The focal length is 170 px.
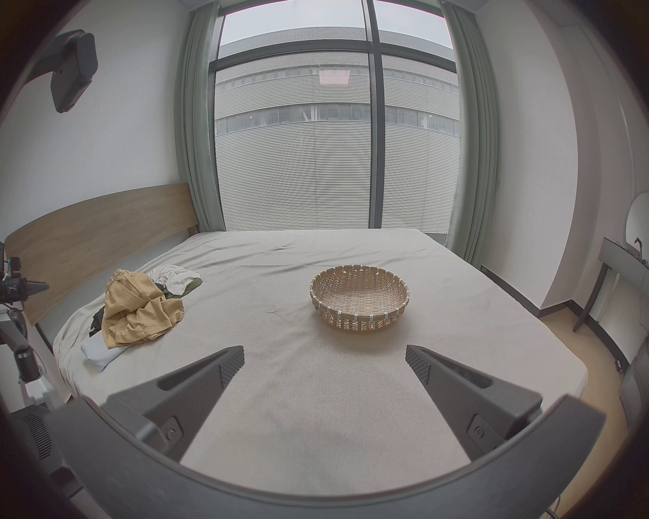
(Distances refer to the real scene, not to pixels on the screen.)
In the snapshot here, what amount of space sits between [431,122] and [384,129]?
0.433 m

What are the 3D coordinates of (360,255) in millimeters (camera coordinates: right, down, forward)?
(184, -26, 877)

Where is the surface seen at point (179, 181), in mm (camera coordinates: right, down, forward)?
(-1300, -714, 1215)

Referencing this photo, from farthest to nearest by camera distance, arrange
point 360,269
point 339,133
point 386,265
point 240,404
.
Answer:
point 339,133 > point 386,265 > point 360,269 > point 240,404

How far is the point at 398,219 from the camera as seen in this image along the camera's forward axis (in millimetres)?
1390

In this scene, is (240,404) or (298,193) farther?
(298,193)

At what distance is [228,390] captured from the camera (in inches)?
10.86

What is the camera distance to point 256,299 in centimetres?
56.3

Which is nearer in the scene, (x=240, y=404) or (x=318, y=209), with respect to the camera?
(x=240, y=404)

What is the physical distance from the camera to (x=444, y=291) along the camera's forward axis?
1.819ft

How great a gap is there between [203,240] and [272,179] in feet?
2.456

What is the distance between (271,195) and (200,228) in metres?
0.741

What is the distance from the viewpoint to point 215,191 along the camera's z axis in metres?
1.304

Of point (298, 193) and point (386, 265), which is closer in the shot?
point (386, 265)

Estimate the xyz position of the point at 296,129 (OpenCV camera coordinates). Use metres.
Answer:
(-0.226, -1.062, 1.217)

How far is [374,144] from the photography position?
3.911ft

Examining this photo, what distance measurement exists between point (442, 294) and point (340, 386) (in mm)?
471

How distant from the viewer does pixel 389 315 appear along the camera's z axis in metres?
0.367

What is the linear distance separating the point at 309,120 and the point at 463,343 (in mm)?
1650

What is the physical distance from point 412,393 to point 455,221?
148.9cm

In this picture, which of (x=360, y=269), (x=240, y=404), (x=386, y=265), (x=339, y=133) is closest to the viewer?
(x=240, y=404)

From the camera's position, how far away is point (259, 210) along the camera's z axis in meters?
1.474

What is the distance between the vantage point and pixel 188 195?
126.5 cm
